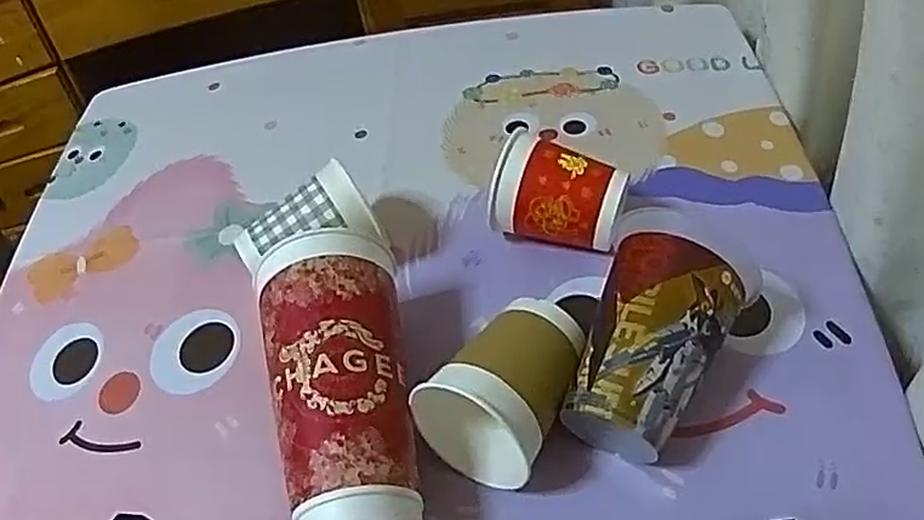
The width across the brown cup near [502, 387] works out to 6 cm.
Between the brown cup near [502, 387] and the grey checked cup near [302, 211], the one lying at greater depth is the grey checked cup.
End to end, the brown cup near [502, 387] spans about 11 cm.
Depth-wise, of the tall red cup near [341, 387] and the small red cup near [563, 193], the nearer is the tall red cup.
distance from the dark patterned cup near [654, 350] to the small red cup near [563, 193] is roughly 14 cm
